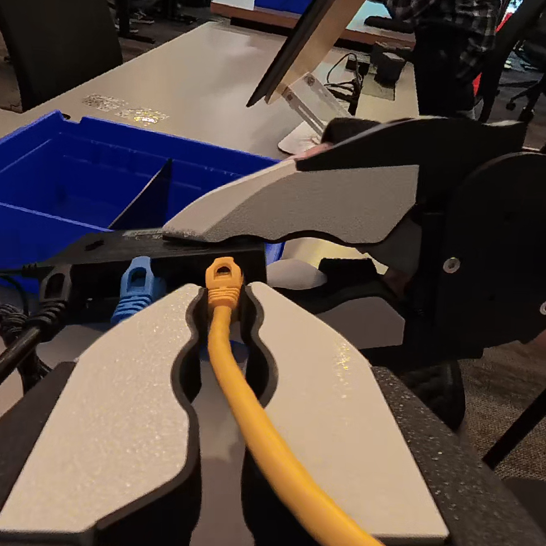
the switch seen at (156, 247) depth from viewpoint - 16.4 cm
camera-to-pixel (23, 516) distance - 5.8 cm
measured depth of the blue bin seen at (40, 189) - 50.5 cm
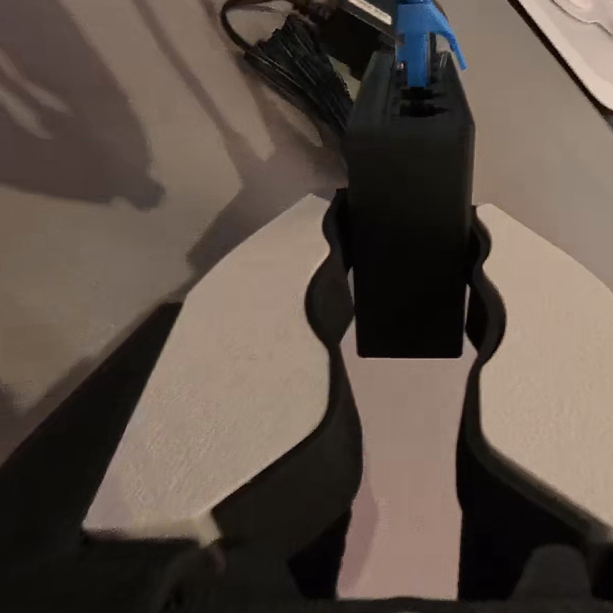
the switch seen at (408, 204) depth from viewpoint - 10.5 cm
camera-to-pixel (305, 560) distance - 17.3 cm
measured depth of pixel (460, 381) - 22.1 cm
